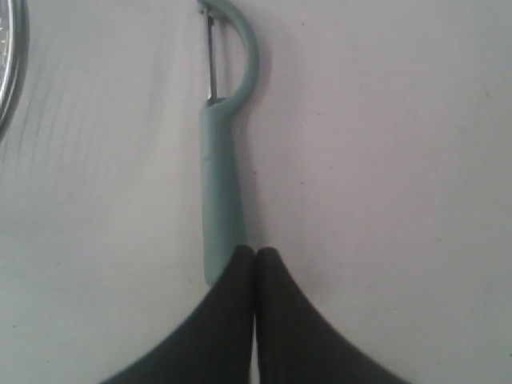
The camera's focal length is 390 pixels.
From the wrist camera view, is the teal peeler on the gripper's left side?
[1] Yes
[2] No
1
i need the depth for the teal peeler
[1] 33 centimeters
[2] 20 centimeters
2
